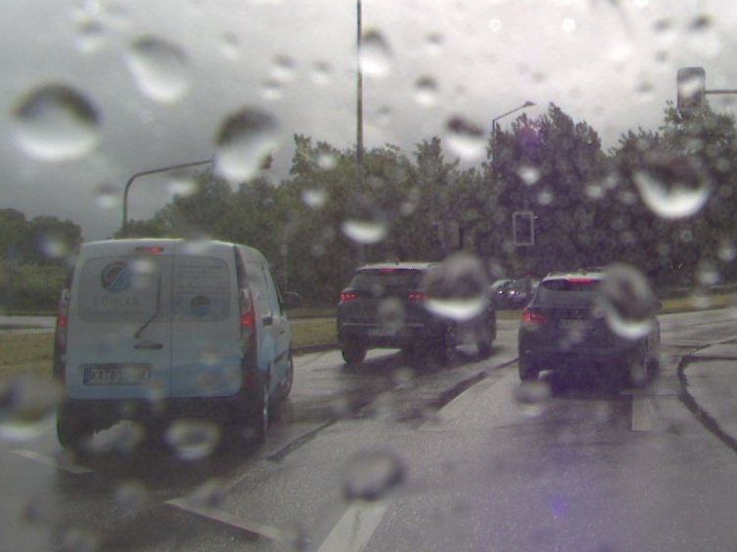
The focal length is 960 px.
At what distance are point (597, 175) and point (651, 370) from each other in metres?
38.6

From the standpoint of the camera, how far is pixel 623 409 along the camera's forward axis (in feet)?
34.7

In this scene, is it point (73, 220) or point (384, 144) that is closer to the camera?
point (73, 220)

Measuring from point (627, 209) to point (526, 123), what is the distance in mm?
10252

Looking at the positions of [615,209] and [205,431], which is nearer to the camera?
[205,431]

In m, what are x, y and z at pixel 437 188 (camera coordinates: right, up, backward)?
(3.23, 3.87, -44.17)

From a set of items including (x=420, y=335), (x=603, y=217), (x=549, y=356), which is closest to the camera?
(x=549, y=356)

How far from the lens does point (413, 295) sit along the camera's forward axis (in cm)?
1565

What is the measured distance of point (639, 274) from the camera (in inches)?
2997

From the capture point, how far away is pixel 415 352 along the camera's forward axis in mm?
18347

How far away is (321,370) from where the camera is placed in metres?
15.3

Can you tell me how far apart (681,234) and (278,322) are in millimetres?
68151

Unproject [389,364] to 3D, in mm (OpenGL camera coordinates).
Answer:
(401, -1420, -16348)

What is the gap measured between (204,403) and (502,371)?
23.8 feet

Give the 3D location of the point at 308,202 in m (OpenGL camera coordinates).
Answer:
(-2.69, 3.41, -47.23)

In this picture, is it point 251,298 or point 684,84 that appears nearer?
point 251,298

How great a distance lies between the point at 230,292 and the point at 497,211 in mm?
41249

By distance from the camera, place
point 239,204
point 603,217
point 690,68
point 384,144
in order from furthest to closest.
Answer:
point 603,217 > point 384,144 > point 239,204 > point 690,68

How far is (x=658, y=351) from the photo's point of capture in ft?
50.4

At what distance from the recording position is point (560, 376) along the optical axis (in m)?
14.1

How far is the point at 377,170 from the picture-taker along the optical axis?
50126mm

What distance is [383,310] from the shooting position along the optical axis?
1582cm

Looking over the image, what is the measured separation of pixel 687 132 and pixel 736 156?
3880 mm
